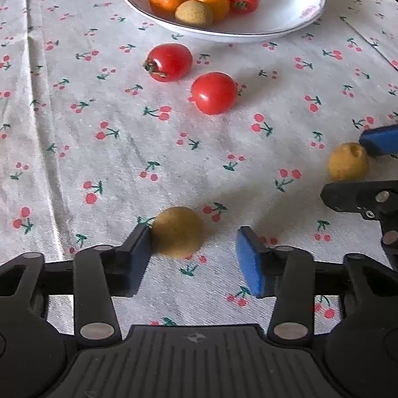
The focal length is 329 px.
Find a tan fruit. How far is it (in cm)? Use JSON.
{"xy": [177, 232], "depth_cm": 14.6}
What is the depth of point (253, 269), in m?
0.108
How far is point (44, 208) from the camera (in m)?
0.168
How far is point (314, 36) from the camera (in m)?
0.256
